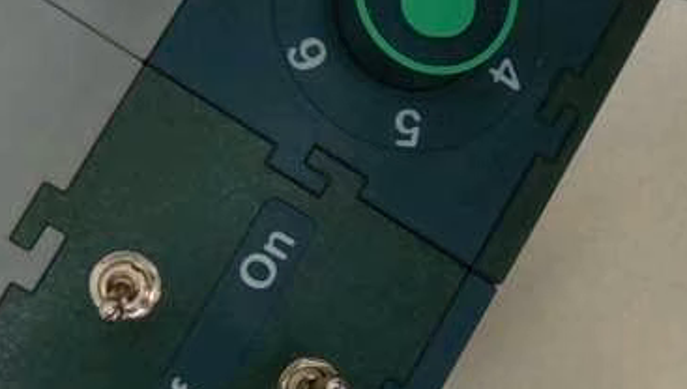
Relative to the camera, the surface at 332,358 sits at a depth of 21 cm.
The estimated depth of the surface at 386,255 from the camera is 22 cm.
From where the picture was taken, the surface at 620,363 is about 32 cm away.
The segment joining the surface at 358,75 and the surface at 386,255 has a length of 5 cm.
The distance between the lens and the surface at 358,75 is 22 cm.
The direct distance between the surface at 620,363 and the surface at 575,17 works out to 16 cm.
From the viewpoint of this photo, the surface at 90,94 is 20 cm away.
